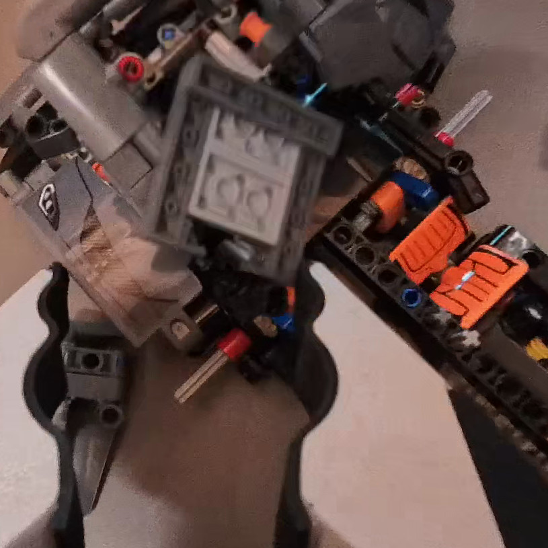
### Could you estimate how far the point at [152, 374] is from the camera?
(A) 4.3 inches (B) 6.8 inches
B

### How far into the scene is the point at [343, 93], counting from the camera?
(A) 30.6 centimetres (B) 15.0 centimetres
B

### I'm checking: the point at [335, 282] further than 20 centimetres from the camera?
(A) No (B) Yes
A

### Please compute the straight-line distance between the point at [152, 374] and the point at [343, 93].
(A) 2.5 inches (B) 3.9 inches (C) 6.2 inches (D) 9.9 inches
B

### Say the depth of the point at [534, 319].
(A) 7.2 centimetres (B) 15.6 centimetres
B

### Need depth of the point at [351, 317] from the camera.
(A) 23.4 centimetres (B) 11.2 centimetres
B

